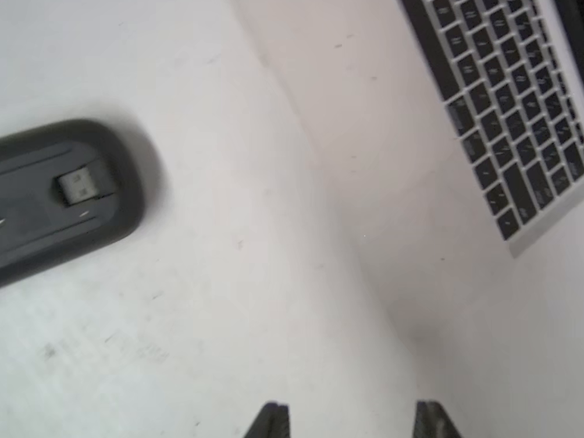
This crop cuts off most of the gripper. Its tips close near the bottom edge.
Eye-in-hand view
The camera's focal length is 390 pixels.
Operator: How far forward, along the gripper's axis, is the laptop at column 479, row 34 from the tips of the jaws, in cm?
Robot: About 21.6cm along the axis.
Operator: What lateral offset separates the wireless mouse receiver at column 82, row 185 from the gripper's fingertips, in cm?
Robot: Approximately 11.7cm to the left.
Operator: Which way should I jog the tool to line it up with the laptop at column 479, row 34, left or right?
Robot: Confirmed: right.
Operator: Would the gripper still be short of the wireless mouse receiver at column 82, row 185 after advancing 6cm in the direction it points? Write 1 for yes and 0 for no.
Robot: 1
